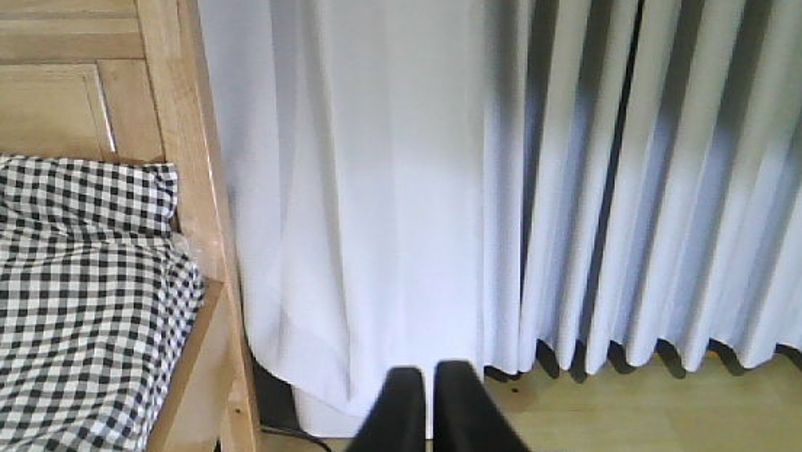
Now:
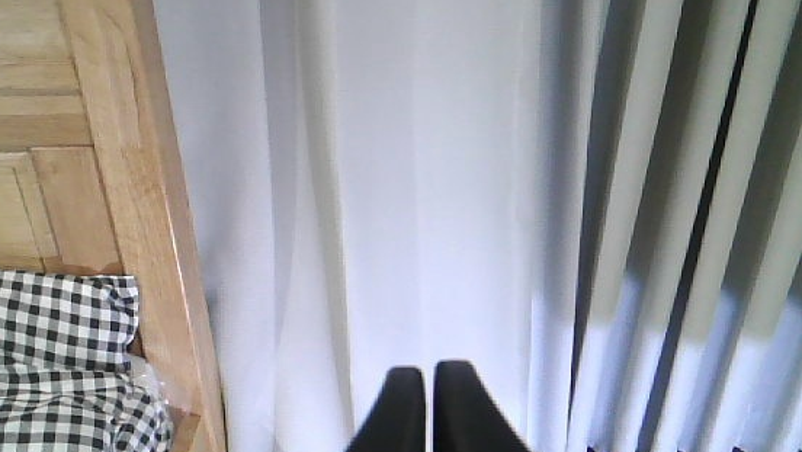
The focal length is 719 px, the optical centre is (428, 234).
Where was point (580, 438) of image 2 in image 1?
[530, 325]
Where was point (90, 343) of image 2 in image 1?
[142, 213]
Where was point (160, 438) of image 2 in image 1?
[196, 287]
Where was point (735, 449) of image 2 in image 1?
[660, 340]
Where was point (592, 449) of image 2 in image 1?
[541, 341]
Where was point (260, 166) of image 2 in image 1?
[268, 85]
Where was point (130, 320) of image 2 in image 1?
[170, 199]
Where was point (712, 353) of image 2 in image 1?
[637, 252]
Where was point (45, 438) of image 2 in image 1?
[120, 264]
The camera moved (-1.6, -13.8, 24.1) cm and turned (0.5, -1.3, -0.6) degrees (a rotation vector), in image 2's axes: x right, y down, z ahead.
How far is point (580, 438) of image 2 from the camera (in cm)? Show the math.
Match in image 1: (530, 325)
Lens distortion: small
With the camera's turn undone = (530, 325) rotated by (-0.5, 1.3, 0.6) degrees = (546, 333)
Shift in y = 333 - 438 = -105 px
Pixels from centre = 333 - 234 = 99 px
Depth = (focal length * move down - pixels from centre * move ahead) / shift = (719 * (-13.8) - 99 * 24.1) / (-105) = (-9922.2 - 2385.9) / (-105) = -12308.1 / (-105) = 117.2 cm
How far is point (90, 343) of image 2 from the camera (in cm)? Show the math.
Match in image 1: (142, 213)
Lens distortion: small
With the camera's turn undone = (142, 213) rotated by (-0.5, 1.3, 0.6) degrees = (161, 217)
Shift in y = 217 - 343 = -126 px
Pixels from centre = 217 - 234 = -17 px
Depth = (focal length * move down - pixels from centre * move ahead) / shift = (719 * (-13.8) - (-17) * 24.1) / (-126) = (-9922.2 - (-409.7)) / (-126) = -9512.5 / (-126) = 75.5 cm
